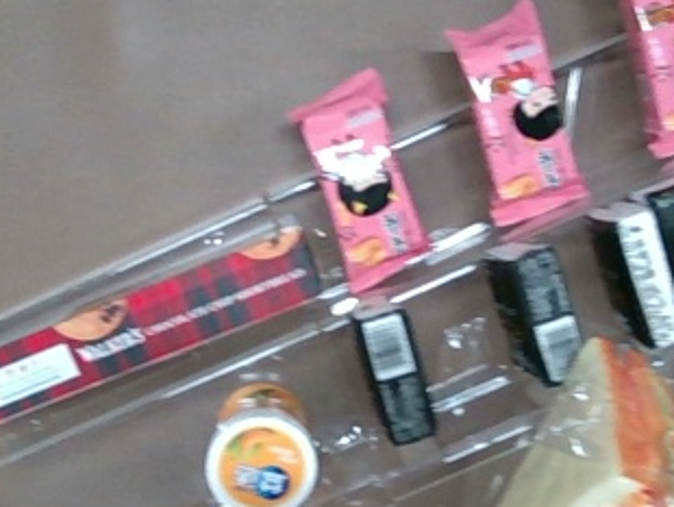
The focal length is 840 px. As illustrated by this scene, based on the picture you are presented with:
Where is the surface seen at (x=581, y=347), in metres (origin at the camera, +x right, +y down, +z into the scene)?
(0.129, 0.051, 0.450)

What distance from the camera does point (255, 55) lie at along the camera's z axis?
0.57 meters

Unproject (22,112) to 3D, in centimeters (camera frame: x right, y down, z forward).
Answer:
(-20.9, -9.3, 56.0)

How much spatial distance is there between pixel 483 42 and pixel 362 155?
0.10 meters

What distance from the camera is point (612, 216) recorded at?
0.46 meters

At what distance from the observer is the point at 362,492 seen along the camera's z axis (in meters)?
0.55

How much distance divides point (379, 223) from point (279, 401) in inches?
4.96

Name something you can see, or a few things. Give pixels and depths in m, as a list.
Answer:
- tanner wedge [596,488]: 0.344 m

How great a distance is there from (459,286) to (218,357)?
17.1cm

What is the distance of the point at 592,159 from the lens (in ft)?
1.93

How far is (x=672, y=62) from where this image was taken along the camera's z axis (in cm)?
52.1

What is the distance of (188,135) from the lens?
0.57 m

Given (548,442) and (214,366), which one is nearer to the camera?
(548,442)

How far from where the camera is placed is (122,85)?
0.56m

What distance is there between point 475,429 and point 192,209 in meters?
0.25

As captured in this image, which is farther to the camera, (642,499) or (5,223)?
(5,223)

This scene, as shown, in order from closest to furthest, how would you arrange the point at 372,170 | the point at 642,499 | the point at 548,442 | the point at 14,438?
1. the point at 642,499
2. the point at 548,442
3. the point at 372,170
4. the point at 14,438

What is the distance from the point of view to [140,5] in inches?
22.15
